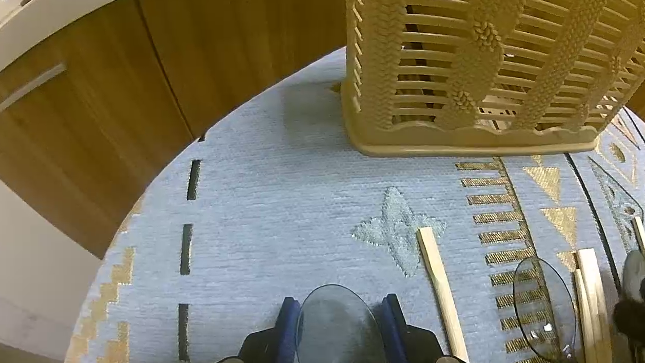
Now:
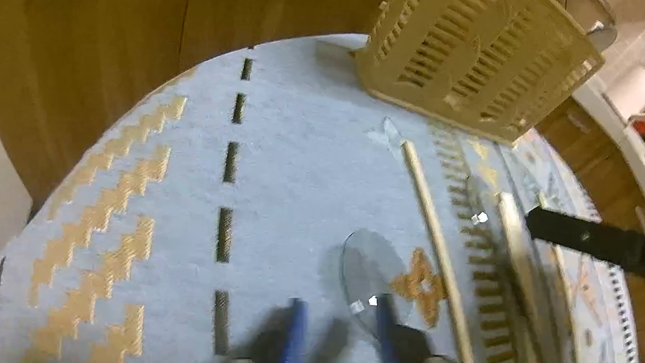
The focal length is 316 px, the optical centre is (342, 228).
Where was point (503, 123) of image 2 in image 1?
[574, 127]
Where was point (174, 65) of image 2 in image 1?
[187, 133]
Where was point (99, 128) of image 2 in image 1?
hidden
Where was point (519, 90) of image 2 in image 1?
[585, 80]
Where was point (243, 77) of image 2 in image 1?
[190, 196]
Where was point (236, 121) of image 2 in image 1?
[184, 271]
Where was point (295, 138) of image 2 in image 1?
[253, 278]
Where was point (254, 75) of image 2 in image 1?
[202, 187]
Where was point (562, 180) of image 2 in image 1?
out of view
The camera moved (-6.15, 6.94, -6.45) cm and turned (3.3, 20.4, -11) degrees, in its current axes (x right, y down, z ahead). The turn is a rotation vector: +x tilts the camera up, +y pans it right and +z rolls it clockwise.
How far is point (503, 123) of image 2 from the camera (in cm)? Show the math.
Same point in image 1: (574, 127)
Lens distortion: too large to triangulate
Depth ≈ 25.9 cm
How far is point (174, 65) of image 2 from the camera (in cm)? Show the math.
Same point in image 1: (187, 133)
Lens distortion: too large to triangulate
Depth ≈ 34.8 cm
